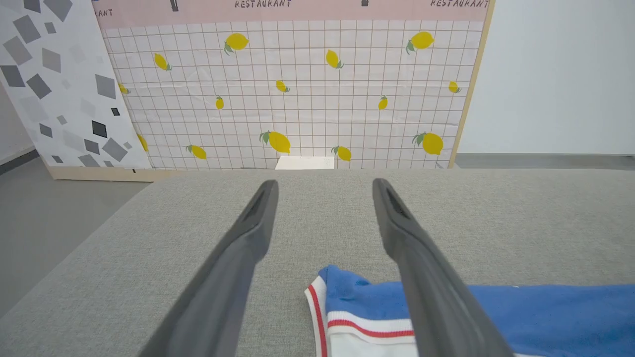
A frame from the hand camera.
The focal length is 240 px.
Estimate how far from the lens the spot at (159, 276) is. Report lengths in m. roughly 0.254 m
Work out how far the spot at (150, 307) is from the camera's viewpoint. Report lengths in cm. roughly 22.3 cm
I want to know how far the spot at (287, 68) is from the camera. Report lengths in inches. roughly 32.3 in
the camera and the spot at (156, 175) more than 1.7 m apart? no
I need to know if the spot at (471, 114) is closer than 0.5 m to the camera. no
